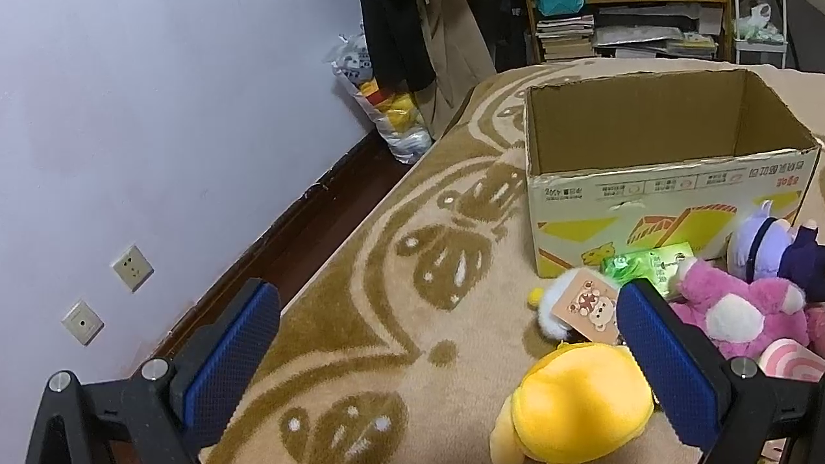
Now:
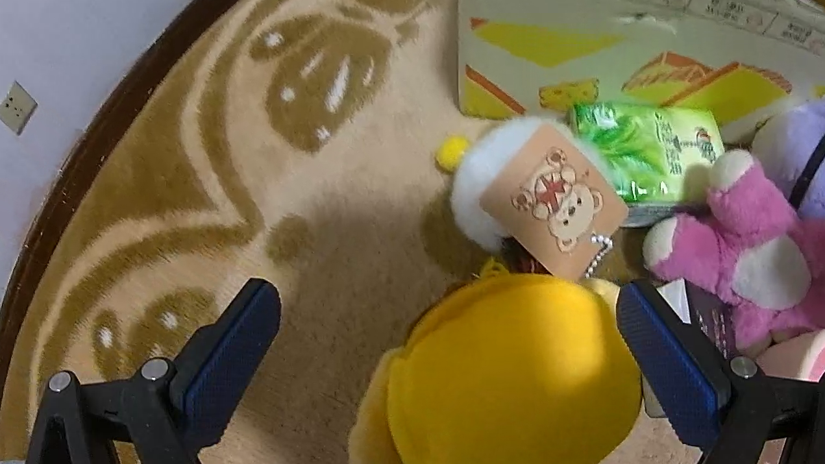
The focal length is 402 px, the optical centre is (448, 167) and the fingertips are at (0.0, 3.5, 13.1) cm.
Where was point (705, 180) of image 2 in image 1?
[681, 281]
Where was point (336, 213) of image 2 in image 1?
[471, 338]
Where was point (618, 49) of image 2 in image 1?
[618, 222]
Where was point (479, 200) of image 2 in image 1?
[551, 313]
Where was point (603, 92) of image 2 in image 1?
[618, 249]
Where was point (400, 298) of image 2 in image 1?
[514, 377]
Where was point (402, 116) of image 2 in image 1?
[506, 284]
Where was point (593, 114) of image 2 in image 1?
[613, 262]
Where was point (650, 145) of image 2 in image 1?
[647, 270]
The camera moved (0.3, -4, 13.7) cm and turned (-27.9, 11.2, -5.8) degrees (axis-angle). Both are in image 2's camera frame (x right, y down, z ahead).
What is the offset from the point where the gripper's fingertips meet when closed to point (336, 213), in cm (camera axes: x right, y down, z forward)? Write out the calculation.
Same point in image 1: (471, 338)
Lens distortion: too large to triangulate
Depth ≈ 17.2 cm
Right of the camera ≈ -5.0 cm
Down from the camera ≈ 2.1 cm
Offset = (right, down, depth) − fingertips = (-5.0, 2.1, 17.2) − (0.0, 3.5, 13.1) = (-5.0, -1.4, 4.1) cm
Would the fingertips close on that exact spot? no
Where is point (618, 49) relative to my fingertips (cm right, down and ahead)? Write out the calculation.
Same point in image 1: (618, 222)
Lens distortion: large, but it has little effect on this depth
Without the rotation = (618, 222) rotated by (27.9, -11.2, 5.8) degrees = (539, 36)
Parallax in x = 539 − 618 = -79 px
Pixels from centre = 539 − 448 = 91 px
Depth = (focal length × move right − pixels from centre × move ahead) ÷ parallax = (402 × 0.3 − 91 × 13.7) ÷ (-79) = (120.6 − 1246.7) ÷ (-79) = -1126.1 ÷ (-79) = 14.3 cm
Right of the camera ≈ 6.7 cm
Down from the camera ≈ -4.6 cm
Offset = (right, down, depth) − fingertips = (6.7, -4.6, 14.3) − (0.0, 3.5, 13.1) = (6.7, -8.1, 1.2) cm
Would the fingertips close on that exact spot? no
